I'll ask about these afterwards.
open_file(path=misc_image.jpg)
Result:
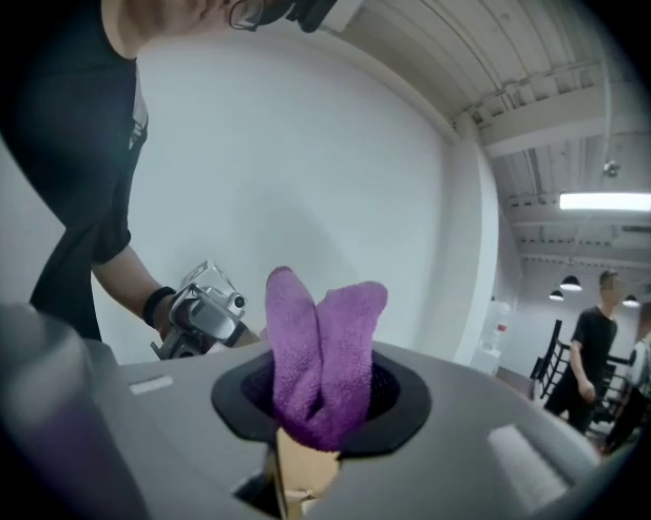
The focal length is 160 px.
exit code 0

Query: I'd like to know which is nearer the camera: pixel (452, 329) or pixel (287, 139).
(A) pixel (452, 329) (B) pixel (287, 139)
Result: (B)
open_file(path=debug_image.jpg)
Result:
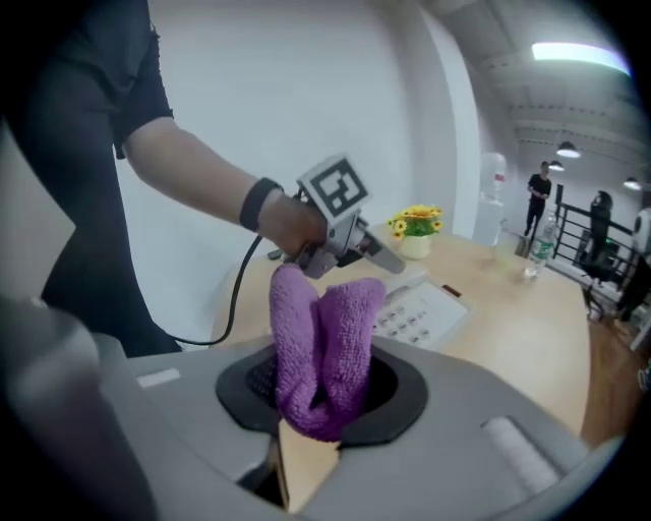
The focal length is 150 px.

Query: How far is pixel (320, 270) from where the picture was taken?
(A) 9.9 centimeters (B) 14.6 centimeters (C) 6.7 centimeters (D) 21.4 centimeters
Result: (D)
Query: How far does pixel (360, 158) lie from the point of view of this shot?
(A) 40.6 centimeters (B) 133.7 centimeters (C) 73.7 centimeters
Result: (C)
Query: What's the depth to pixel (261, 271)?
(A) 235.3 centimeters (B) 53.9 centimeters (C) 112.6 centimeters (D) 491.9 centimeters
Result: (B)
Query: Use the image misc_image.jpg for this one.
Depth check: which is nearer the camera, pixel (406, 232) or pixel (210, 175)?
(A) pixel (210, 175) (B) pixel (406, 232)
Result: (A)
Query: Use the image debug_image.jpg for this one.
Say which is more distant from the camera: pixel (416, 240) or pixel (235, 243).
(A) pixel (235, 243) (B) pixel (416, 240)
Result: (A)
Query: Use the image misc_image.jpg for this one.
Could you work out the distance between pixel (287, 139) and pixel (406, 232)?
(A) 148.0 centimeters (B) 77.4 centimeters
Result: (B)
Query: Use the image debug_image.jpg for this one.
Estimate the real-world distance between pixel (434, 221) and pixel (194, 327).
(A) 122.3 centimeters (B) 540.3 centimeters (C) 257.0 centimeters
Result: (A)
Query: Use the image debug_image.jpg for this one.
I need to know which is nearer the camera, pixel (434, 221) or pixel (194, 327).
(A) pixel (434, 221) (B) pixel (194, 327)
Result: (A)
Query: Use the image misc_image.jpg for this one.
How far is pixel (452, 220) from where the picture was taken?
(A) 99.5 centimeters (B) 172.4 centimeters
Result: (A)
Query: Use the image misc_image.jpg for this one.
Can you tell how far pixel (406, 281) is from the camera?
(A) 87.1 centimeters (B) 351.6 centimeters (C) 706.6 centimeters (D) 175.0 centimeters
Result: (A)
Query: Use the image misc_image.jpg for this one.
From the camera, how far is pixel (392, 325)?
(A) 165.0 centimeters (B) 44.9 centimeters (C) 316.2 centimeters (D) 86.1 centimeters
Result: (D)
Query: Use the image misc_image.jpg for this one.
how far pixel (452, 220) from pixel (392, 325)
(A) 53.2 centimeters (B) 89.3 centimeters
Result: (B)
